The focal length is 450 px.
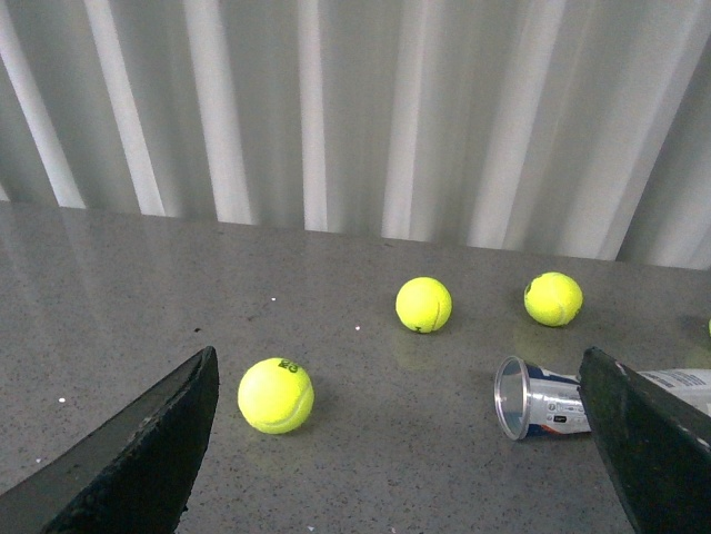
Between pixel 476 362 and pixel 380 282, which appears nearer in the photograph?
pixel 476 362

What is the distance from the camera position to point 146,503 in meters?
0.072

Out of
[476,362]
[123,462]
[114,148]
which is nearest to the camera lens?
[123,462]

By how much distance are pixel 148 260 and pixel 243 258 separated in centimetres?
13.9

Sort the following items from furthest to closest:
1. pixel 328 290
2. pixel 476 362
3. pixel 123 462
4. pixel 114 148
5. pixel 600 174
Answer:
pixel 114 148 > pixel 600 174 > pixel 328 290 > pixel 476 362 > pixel 123 462

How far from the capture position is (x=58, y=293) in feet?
1.893

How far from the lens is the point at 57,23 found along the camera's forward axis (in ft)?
2.109

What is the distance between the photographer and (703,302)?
0.644m

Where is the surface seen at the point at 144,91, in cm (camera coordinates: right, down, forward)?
(-31.9, -27.6, 66.8)

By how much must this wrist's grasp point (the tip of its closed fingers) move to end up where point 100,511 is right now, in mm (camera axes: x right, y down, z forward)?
(-44, 12, -41)

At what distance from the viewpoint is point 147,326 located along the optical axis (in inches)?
20.82

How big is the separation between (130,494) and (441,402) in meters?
0.416

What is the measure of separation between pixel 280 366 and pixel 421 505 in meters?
0.165

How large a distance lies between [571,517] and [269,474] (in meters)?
0.250

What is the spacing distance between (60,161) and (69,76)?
145 mm

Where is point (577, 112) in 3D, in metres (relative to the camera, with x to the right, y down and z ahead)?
(0.322, -0.232, 0.637)

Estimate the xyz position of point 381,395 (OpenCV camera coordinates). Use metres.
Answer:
(0.027, 0.125, 0.457)

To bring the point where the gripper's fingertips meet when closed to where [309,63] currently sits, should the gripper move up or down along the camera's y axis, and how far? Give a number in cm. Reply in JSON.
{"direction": "up", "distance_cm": 31.3}

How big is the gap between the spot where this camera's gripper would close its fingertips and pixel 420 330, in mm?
437

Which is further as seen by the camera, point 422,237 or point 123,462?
point 422,237

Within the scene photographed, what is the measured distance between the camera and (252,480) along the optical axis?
368 millimetres

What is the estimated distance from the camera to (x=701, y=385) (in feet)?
1.305

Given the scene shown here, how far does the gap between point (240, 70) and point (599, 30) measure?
0.491m

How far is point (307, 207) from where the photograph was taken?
29.52 inches

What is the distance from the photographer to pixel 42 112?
27.57 inches

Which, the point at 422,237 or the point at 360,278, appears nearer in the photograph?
the point at 360,278

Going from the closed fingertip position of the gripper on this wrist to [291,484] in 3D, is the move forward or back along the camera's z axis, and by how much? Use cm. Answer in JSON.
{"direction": "forward", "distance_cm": 26.5}
